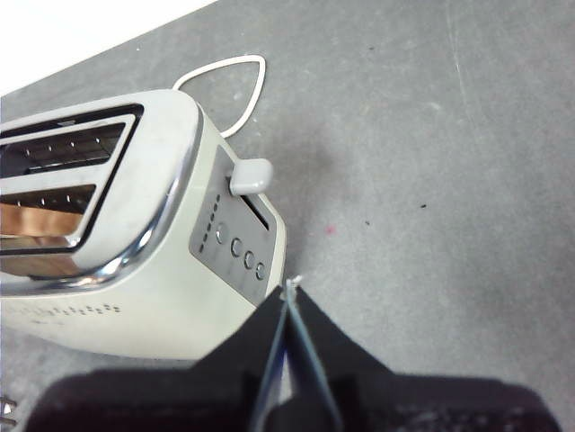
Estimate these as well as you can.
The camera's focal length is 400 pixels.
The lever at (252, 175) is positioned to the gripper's left.
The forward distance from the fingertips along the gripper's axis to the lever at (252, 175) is 15.6 cm.
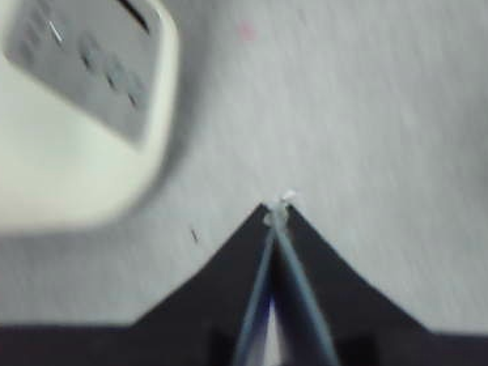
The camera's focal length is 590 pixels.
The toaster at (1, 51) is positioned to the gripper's left.
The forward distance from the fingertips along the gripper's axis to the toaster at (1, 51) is 9.6 cm.
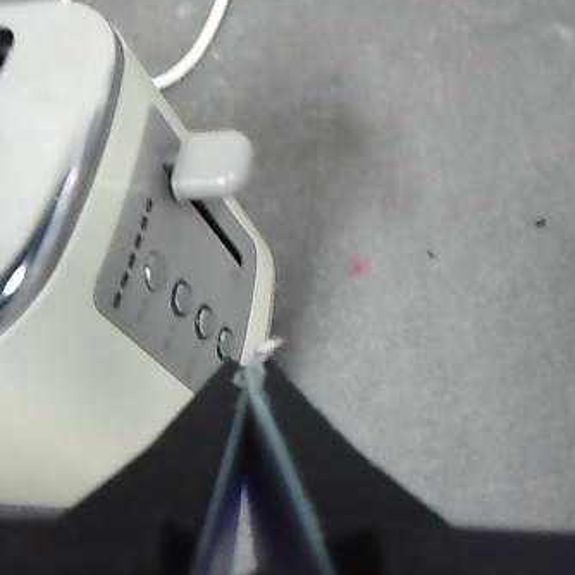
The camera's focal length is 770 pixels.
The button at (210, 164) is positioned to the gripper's left.
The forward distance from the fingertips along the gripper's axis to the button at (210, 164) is 15.7 cm.
